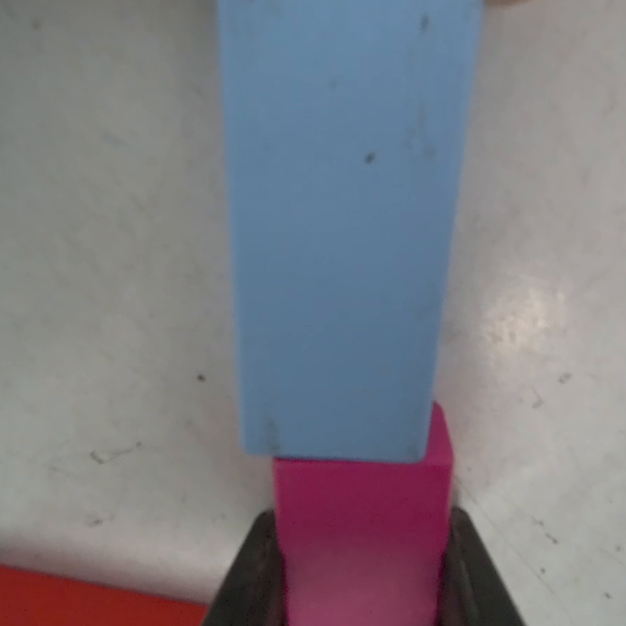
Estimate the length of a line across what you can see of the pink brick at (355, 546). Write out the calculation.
Actual size ≈ 2.8 cm
Edges: (278, 546), (446, 546)
Apparent size = 446 - 278 = 168 px
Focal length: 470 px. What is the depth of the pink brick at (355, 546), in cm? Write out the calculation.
Depth = focal length * actual size / apparent size = 470 * 2.8 / 168 = 7.8 cm
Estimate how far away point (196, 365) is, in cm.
8.3
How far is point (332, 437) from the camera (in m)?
0.07
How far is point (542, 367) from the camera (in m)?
0.08
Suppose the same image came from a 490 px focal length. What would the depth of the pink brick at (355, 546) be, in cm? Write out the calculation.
Depth = focal length * actual size / apparent size = 490 * 2.8 / 168 = 8.2 cm
